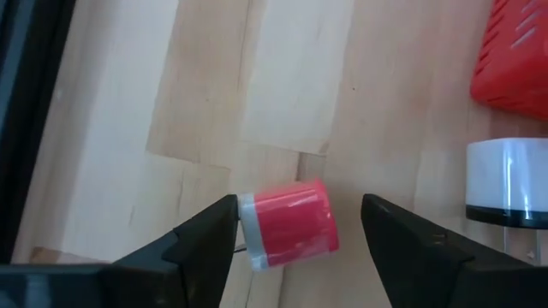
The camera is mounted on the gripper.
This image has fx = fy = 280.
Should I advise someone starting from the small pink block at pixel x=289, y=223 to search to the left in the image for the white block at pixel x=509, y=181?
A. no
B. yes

A. no

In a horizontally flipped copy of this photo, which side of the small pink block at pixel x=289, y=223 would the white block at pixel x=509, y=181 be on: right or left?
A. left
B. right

A. left

